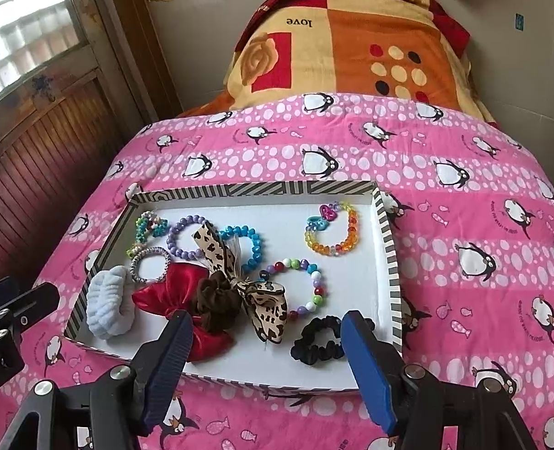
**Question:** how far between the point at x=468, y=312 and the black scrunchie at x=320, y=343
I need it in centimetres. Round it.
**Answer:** 16 cm

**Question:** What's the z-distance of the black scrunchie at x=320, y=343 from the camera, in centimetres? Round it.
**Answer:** 23 cm

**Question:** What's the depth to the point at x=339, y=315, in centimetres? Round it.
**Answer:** 25 cm

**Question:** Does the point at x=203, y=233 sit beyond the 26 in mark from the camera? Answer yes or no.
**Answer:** no

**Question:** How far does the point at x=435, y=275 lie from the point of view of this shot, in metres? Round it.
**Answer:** 0.26 m

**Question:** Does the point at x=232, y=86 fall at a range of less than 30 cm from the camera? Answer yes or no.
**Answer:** no

